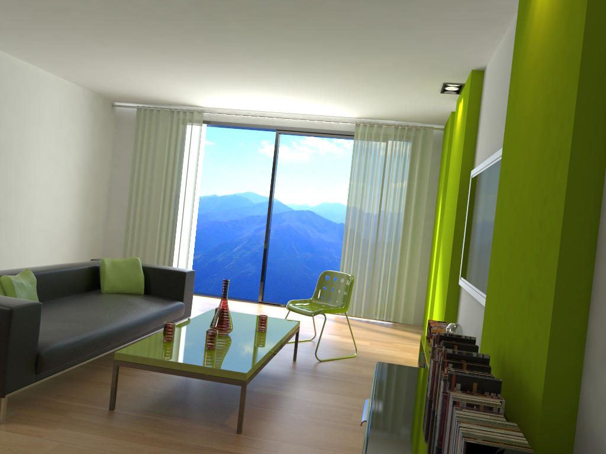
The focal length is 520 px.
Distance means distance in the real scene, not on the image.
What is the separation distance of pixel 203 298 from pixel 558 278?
6.16 meters

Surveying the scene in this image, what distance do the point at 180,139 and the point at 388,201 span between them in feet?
9.91

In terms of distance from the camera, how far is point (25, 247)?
6.07m

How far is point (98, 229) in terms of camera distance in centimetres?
752

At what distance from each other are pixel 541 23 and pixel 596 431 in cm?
154

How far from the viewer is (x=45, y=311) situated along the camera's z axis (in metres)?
3.81

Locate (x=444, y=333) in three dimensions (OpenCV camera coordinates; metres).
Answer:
(0.60, 0.45, 2.23)

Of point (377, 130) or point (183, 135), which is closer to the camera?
point (377, 130)

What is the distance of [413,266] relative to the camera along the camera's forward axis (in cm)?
680

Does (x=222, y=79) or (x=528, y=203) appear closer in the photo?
(x=528, y=203)

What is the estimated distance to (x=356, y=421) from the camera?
10.9 ft

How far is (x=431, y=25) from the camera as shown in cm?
354

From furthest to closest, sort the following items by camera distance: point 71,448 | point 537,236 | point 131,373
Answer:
point 131,373
point 71,448
point 537,236

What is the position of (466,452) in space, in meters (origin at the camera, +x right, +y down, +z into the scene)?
(0.37, 0.51, 1.20)

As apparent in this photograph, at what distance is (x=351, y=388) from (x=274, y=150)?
4.09 metres

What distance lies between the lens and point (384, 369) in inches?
97.0

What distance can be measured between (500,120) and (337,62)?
172 cm

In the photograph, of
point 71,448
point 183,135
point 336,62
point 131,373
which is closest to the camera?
point 71,448

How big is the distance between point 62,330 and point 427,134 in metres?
5.00

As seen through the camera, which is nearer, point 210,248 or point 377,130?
point 377,130

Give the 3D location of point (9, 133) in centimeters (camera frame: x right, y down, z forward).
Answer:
(-315, -100, 563)

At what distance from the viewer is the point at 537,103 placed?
2.04 metres

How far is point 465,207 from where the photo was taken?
4412mm
